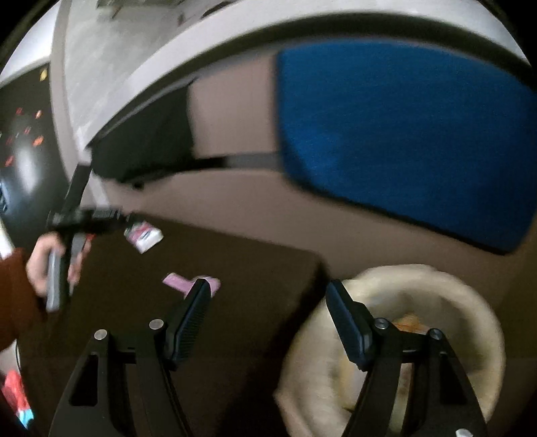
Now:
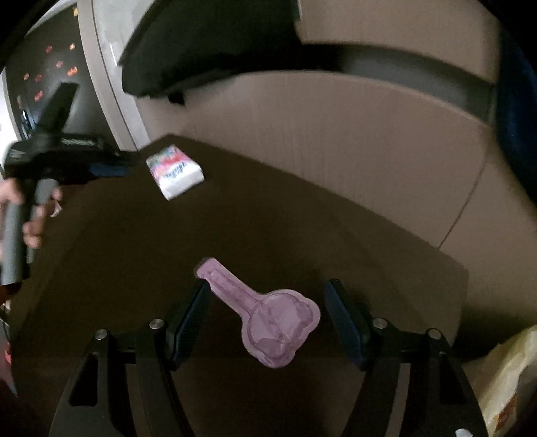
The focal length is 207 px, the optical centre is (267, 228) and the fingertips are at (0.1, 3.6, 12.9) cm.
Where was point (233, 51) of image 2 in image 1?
[169, 162]
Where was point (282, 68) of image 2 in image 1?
[196, 169]
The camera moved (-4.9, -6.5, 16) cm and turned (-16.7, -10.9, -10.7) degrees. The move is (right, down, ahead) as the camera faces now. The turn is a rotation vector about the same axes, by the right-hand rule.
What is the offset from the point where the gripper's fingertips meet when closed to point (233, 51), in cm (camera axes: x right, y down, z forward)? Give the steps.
In image 1: (169, 162)
Lens distortion: too large to triangulate
Depth ≈ 14.5 cm
Right of the camera ≈ -3.3 cm
Down from the camera ≈ -17.2 cm
From the fingertips = (right, down, depth) - fingertips = (-3.3, -17.2, 14.5) - (0.1, 3.6, 12.9) = (-3.4, -20.8, 1.6) cm
Would closing now pinch that exact spot? no
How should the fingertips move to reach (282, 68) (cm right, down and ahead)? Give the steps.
In image 1: (196, 169)
Lens distortion: too large to triangulate
Depth ≈ 15.2 cm
Right of the camera ≈ 1.4 cm
Down from the camera ≈ -15.0 cm
From the fingertips = (right, down, depth) - fingertips = (1.4, -15.0, 15.2) - (0.1, 3.6, 12.9) = (1.3, -18.6, 2.3) cm
Would closing now pinch that exact spot? no
